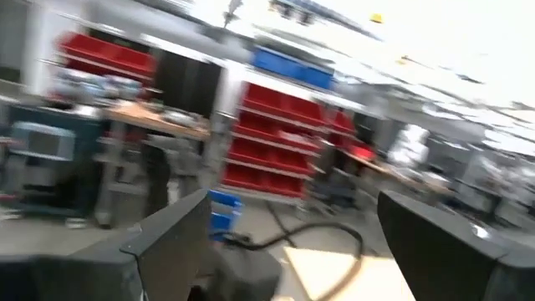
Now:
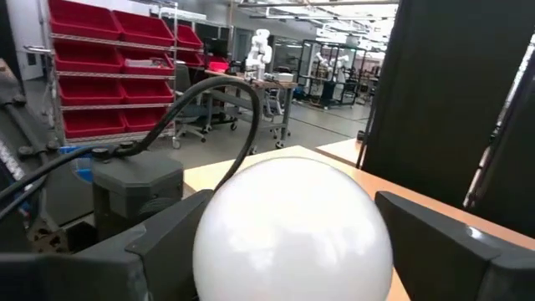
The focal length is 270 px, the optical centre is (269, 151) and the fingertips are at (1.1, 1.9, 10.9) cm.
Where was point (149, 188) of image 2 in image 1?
[251, 286]
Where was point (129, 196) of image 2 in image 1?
[236, 287]
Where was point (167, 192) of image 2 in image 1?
[262, 294]
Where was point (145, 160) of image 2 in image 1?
[257, 260]
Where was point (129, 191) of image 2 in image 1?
[237, 283]
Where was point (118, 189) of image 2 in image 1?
[231, 279]
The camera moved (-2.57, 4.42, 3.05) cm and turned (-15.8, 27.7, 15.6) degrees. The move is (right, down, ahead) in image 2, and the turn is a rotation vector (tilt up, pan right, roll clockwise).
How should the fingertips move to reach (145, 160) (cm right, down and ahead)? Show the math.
Match in image 1: (257, 260)
Lens distortion: small
Corrected for the turn = (257, 260) rotated by (15.8, -27.7, -15.6) degrees = (143, 205)
Disparity in y = 205 − 160 = 45 px
Pixels from centre = 205 − 151 = 54 px
Depth = (focal length × move down − pixels from centre × move ahead) / disparity = (270 × 4.42 − 54 × 3.05) / 45 = (1193.4 − 164.7) / 45 = 1028.7 / 45 = 22.9 cm
Right of the camera = (x − centre x) × depth / focal length = (145 − 269) × 22.9 / 270 = -10.5 cm
Down from the camera = (y − centre y) × depth / focal length = (160 − 151) × 22.9 / 270 = 0.8 cm
From the fingertips = (right, down, depth) − fingertips = (-10.5, 0.8, 22.9) − (1.1, 1.9, 10.9) = (-11.6, -1.1, 12.0) cm
Would closing now pinch that exact spot? no
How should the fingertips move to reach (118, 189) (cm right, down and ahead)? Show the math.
Match in image 1: (231, 279)
Lens distortion: small
Corrected for the turn = (231, 279) rotated by (15.8, -27.7, -15.6) degrees = (121, 234)
Disparity in y = 234 − 189 = 45 px
Pixels from centre = 234 − 151 = 83 px
Depth = (focal length × move down − pixels from centre × move ahead) / disparity = (270 × 4.42 − 83 × 3.05) / 45 = (1193.4 − 253.15) / 45 = 940.25 / 45 = 20.9 cm
Right of the camera = (x − centre x) × depth / focal length = (118 − 269) × 20.9 / 270 = -11.7 cm
Down from the camera = (y − centre y) × depth / focal length = (189 − 151) × 20.9 / 270 = 2.9 cm
From the fingertips = (right, down, depth) − fingertips = (-11.7, 2.9, 20.9) − (1.1, 1.9, 10.9) = (-12.8, 1.0, 10.0) cm
Would closing now pinch that exact spot? no
